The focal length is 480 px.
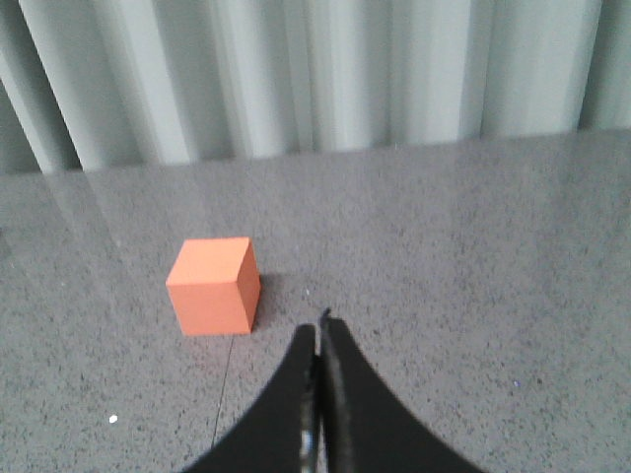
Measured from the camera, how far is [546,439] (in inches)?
12.94

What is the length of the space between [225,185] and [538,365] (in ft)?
1.427

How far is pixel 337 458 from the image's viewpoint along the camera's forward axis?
0.219 ft

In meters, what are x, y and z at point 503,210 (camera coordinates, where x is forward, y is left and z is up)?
(0.553, -0.216, 0.017)

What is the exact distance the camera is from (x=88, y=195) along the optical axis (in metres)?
0.667

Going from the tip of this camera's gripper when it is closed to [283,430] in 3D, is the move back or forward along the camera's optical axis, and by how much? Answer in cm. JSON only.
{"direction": "back", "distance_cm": 4.5}

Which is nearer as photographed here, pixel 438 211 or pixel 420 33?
pixel 438 211

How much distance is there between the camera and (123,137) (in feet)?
2.385

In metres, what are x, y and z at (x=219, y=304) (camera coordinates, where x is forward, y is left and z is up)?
(0.410, 0.079, -0.067)

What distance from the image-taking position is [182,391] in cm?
38.6

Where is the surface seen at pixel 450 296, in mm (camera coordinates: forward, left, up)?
(447, -126, -65)

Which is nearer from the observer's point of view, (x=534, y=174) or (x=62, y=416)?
(x=62, y=416)

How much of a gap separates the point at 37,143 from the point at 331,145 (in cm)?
42.3

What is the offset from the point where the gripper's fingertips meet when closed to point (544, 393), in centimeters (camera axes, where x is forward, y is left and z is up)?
(24.0, -16.6, -9.1)

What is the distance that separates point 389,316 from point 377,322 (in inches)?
0.53

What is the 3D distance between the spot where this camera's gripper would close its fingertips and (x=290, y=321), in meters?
0.328

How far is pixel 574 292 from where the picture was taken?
437mm

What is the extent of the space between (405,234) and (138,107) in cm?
42.5

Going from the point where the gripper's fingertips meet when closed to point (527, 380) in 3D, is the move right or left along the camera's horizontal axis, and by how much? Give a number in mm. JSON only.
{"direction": "right", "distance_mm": 158}

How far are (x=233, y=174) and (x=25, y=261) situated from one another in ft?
0.894

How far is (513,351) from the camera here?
0.390 metres

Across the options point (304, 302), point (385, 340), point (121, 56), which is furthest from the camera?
point (121, 56)

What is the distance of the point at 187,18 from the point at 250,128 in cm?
16.3

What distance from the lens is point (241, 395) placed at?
379 millimetres

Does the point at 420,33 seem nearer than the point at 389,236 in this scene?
No

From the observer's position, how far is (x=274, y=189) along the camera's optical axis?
2.088 feet

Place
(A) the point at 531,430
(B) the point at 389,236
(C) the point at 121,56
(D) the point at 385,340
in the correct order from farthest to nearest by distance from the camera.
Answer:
(C) the point at 121,56 → (B) the point at 389,236 → (D) the point at 385,340 → (A) the point at 531,430
